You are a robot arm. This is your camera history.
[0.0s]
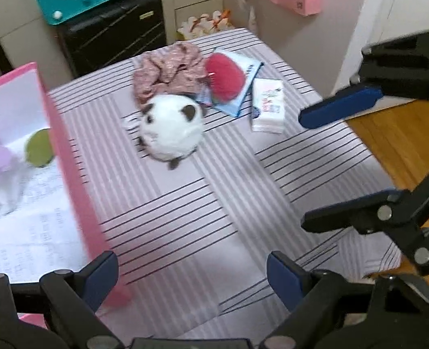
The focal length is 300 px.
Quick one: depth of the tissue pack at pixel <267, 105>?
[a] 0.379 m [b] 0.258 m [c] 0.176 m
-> a
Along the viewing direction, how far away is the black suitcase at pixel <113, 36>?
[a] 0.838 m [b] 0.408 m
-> a
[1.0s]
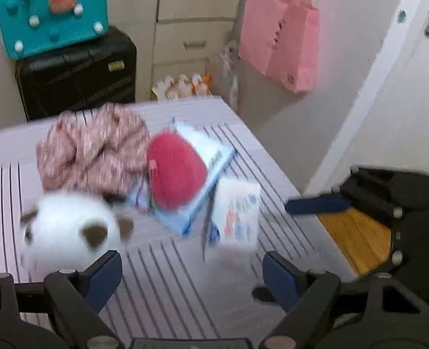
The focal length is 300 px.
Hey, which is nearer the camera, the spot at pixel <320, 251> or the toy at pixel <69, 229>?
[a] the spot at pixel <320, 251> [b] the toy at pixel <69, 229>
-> b
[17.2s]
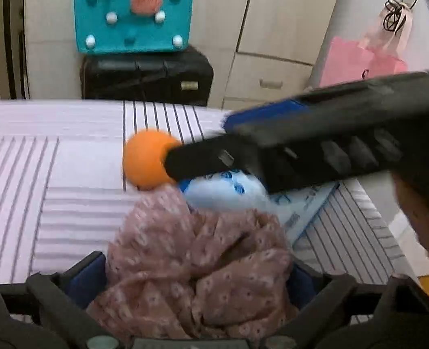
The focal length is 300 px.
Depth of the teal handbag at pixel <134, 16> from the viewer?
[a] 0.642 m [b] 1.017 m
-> a
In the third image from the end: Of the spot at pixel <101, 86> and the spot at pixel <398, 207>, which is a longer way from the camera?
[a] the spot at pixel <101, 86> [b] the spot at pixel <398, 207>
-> a
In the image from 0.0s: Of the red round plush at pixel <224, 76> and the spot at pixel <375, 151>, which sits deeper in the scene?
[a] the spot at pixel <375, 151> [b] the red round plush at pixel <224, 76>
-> a
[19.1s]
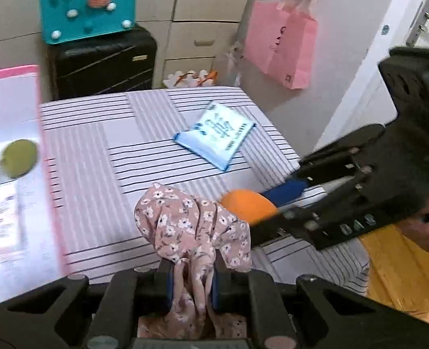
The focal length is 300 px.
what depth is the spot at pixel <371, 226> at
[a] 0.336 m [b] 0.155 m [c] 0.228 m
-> b
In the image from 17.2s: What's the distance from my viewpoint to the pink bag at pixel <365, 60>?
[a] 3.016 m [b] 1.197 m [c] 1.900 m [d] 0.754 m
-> d
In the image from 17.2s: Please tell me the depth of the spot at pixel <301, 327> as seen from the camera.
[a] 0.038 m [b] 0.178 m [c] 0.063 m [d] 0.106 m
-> c
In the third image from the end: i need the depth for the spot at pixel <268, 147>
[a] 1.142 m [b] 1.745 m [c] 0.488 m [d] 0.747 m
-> a
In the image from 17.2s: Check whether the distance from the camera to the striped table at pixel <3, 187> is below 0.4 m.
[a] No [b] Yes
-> b
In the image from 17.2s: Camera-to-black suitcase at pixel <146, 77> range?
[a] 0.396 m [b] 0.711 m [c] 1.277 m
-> b
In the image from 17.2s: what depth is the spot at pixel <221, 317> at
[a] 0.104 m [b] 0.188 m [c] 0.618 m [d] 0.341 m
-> a
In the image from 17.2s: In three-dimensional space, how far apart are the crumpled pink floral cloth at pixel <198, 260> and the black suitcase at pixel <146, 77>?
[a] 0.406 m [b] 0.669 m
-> b
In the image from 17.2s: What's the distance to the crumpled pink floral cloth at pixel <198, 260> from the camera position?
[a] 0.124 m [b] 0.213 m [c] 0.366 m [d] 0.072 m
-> a
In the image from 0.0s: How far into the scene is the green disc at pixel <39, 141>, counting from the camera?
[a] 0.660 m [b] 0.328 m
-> b
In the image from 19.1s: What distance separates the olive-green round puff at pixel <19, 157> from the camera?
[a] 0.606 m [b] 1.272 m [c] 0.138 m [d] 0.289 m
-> d
